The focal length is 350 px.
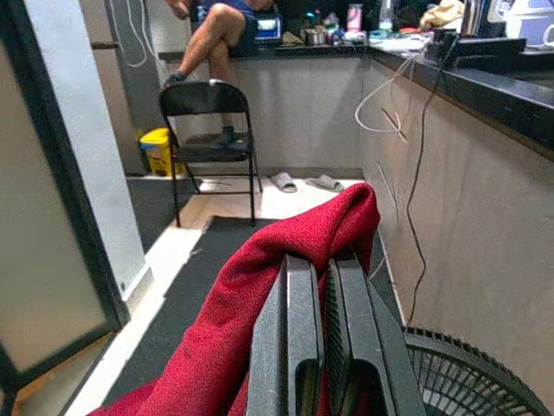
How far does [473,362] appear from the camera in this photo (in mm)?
363

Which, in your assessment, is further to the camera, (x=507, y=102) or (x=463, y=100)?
(x=463, y=100)

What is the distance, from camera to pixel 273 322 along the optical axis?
7.5 cm

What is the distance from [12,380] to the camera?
897mm

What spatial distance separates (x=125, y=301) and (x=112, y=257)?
0.539 feet

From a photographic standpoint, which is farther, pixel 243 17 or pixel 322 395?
pixel 243 17

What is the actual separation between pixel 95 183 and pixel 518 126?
1.006m

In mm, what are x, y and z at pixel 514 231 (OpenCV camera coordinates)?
(354, 44, 517)

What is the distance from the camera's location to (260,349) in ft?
0.231

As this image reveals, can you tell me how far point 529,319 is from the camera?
47.2 centimetres

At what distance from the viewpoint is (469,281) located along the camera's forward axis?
0.650m

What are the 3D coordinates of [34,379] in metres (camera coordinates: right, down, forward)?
(-0.659, 0.480, 0.943)

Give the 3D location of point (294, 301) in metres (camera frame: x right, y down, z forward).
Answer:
(0.004, 0.022, 0.078)

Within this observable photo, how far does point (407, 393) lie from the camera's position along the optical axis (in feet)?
0.208

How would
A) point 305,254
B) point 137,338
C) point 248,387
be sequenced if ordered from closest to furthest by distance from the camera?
point 248,387 < point 305,254 < point 137,338

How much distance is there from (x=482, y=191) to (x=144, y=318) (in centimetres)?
103.3

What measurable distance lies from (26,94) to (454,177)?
3.213 ft

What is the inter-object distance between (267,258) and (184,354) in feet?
0.140

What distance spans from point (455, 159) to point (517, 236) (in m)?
0.277

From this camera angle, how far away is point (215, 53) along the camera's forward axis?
1.438 metres

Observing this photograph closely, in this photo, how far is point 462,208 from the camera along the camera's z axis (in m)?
0.699

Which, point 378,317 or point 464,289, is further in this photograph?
point 464,289

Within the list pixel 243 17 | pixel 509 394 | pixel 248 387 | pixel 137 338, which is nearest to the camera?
pixel 248 387
